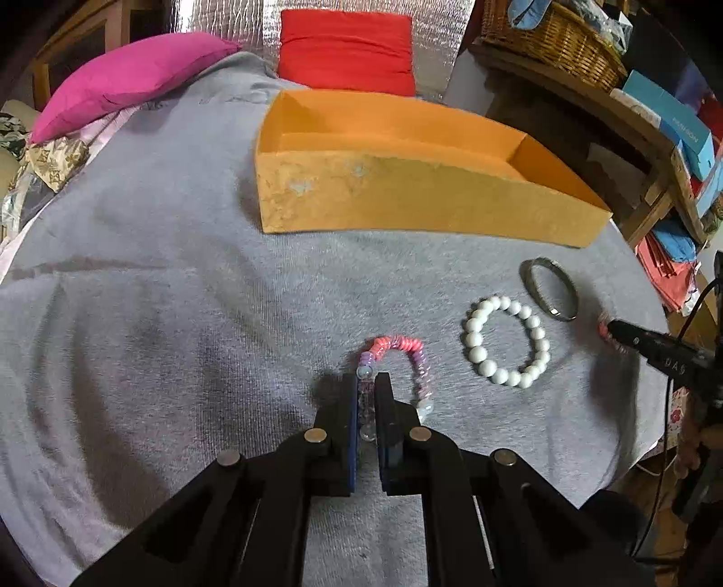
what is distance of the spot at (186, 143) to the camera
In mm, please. Somewhere near 264 millimetres.
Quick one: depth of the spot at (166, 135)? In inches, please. I'd say 11.1 inches.
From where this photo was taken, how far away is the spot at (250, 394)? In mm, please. That's 123 millimetres.
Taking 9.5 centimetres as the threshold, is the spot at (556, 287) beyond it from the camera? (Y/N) Y
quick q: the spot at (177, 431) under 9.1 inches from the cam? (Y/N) Y
